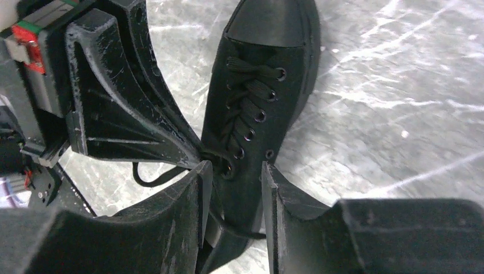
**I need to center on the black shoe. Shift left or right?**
right

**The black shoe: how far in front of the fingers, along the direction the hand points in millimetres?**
approx. 67 millimetres

